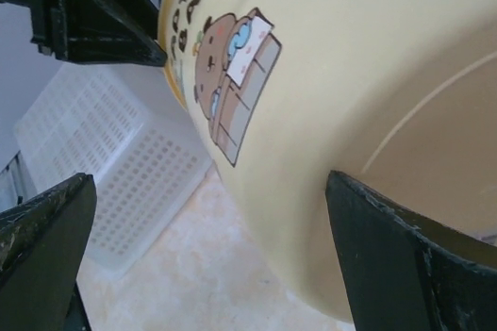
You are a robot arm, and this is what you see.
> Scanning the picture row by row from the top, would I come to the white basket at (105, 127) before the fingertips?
Yes
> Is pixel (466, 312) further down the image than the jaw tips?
Yes
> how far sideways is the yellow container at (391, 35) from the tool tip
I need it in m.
0.059 metres right
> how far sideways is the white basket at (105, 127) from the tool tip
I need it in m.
0.145 metres left
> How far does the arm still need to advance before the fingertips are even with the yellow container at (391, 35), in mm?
Around 26 millimetres
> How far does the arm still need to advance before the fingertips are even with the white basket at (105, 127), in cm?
Around 25.5 centimetres
